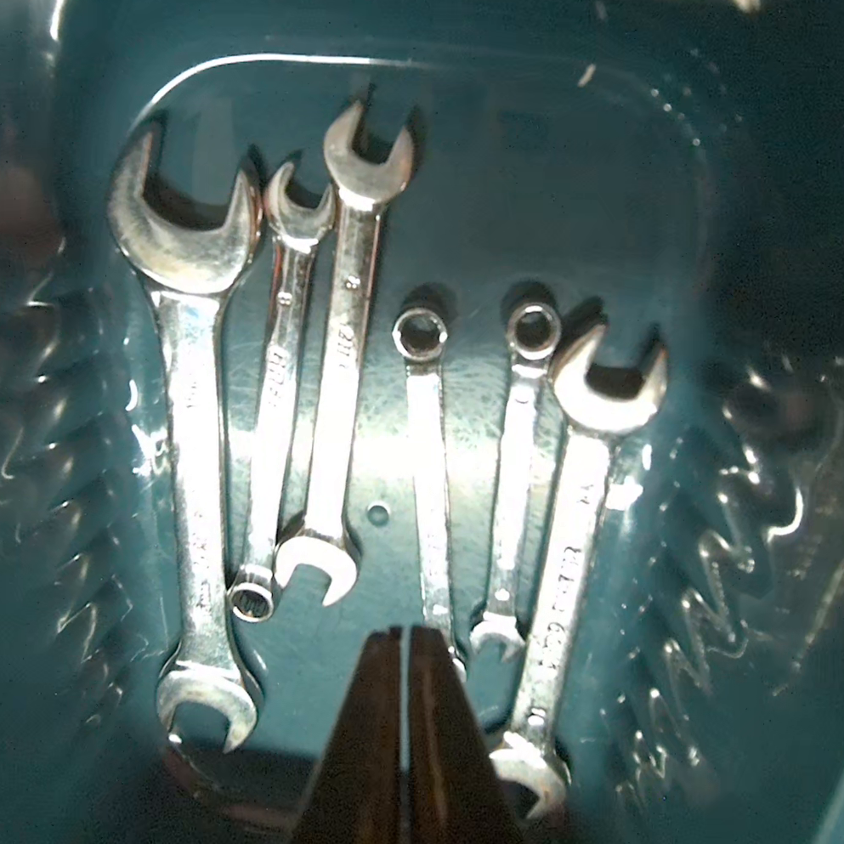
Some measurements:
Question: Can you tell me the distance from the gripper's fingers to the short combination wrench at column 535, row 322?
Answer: around 0.075 m

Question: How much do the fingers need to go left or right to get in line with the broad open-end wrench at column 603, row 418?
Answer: right: 0.048 m

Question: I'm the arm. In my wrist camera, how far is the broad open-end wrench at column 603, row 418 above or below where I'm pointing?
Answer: up: 0.011 m

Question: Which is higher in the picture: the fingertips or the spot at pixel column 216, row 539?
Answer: the spot at pixel column 216, row 539

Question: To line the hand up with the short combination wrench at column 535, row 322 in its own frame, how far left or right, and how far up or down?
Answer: right: 0.031 m, up: 0.031 m

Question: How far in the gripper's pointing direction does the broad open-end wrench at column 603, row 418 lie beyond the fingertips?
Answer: around 0.053 m

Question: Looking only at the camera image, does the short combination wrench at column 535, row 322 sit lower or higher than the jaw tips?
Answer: higher

